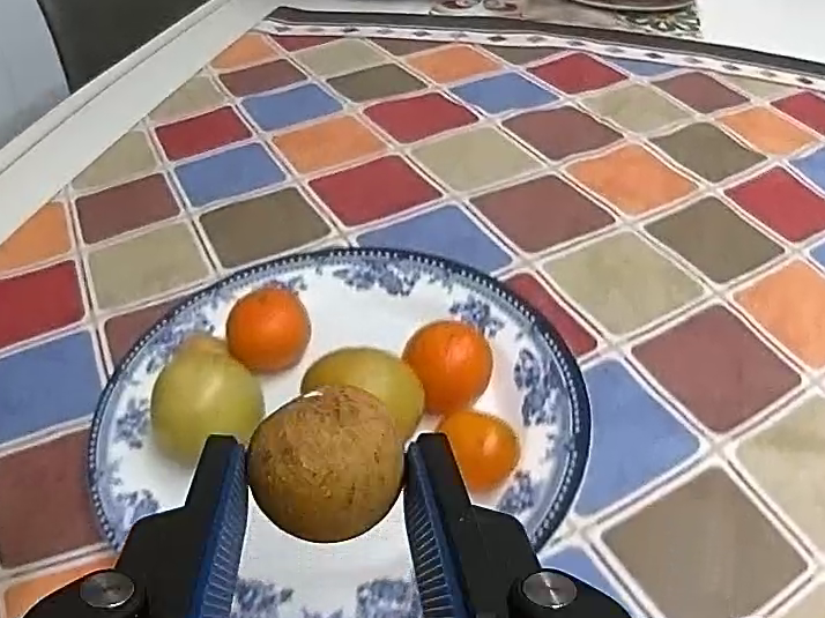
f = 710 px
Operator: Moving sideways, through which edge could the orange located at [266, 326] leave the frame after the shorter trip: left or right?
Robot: Left
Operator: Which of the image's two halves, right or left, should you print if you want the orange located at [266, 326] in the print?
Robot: Left
